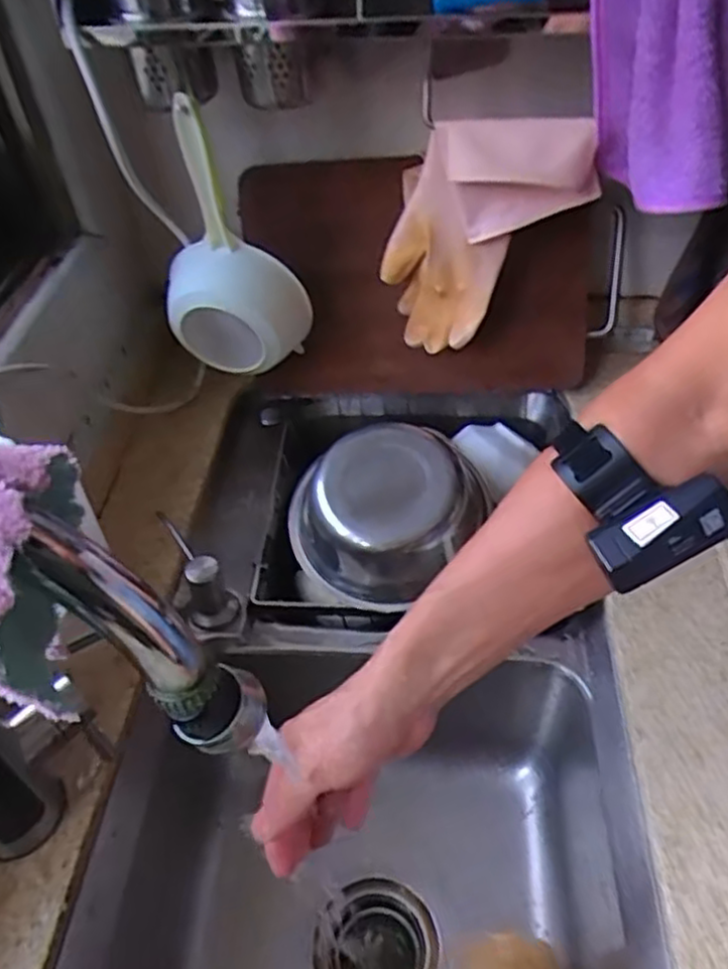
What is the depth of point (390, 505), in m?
0.605
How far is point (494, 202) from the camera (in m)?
0.625
